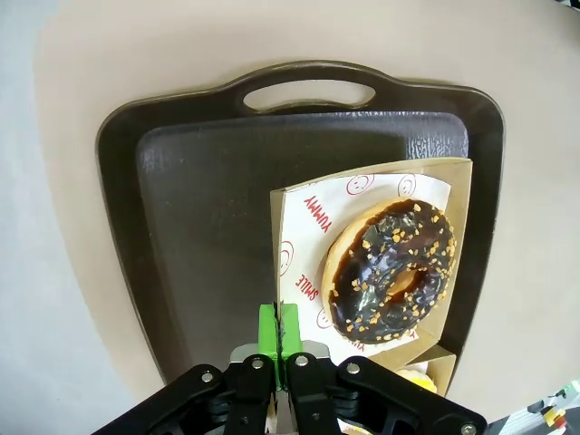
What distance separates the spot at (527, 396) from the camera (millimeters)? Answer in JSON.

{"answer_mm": 381}

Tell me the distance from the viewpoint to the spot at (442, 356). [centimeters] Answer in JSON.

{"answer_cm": 26.5}

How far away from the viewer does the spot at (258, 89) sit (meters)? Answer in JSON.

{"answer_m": 0.184}

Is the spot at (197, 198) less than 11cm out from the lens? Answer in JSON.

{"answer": false}

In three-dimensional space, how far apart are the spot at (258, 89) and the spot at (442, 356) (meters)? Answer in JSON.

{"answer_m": 0.272}

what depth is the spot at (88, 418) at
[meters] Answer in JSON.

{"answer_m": 0.322}

